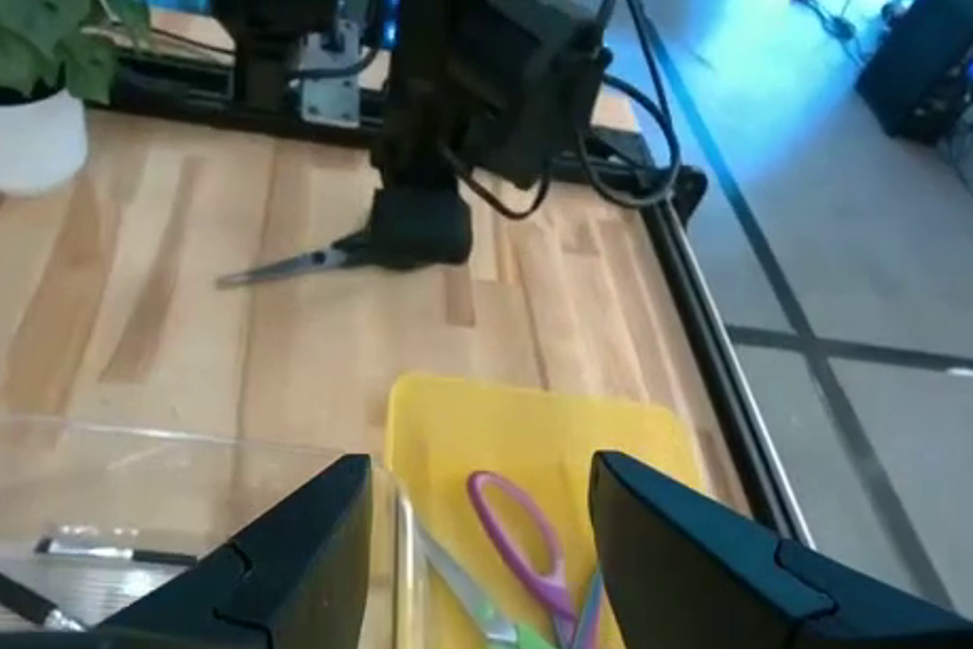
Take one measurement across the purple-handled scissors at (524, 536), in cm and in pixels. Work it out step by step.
Physical span ≈ 10.5 cm
Edges: (483, 471), (578, 622)
Apparent span = √((578 − 483)² + (622 − 471)²) = 178 px
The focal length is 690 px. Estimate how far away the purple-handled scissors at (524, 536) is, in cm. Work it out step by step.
Depth = focal length × physical span / apparent span = 690 × 10.5 / 178 = 40.7 cm
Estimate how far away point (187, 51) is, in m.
0.644
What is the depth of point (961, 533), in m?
1.693
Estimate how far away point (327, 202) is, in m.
0.579
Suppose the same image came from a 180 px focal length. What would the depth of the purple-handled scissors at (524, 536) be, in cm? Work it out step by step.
Depth = focal length × physical span / apparent span = 180 × 10.5 / 178 = 10.6 cm
